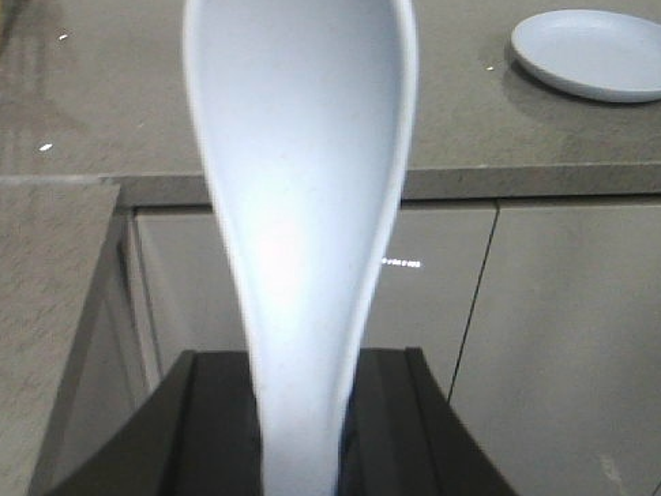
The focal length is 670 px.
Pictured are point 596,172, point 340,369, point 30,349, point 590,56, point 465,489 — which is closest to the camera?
point 465,489

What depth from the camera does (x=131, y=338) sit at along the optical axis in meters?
0.812

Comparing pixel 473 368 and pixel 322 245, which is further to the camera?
pixel 473 368

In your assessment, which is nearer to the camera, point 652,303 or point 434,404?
point 434,404

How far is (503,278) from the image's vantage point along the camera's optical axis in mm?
820

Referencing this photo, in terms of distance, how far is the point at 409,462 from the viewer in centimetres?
8.8

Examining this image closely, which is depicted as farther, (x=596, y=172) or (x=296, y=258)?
(x=596, y=172)

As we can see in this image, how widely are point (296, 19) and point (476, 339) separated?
32.15 inches

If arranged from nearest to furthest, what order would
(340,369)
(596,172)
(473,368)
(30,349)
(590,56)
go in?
(340,369) < (30,349) < (596,172) < (590,56) < (473,368)

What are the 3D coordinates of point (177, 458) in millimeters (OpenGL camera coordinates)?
(-19, -27, -87)

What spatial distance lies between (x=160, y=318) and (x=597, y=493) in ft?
2.672

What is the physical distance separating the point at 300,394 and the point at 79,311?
0.480m

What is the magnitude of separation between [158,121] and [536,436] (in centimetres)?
72.4

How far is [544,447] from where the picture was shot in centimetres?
107.3

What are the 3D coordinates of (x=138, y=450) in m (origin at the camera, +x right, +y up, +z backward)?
(-0.024, -0.025, -0.084)

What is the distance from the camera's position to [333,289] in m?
0.111

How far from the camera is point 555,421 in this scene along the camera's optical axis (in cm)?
102.7

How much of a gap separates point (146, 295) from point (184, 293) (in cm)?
4.4

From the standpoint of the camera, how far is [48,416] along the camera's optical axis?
468 mm

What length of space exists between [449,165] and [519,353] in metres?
0.338

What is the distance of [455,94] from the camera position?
2.637 ft

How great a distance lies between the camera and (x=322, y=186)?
0.379ft

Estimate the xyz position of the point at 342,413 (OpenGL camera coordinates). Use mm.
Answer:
(2, -25, -104)
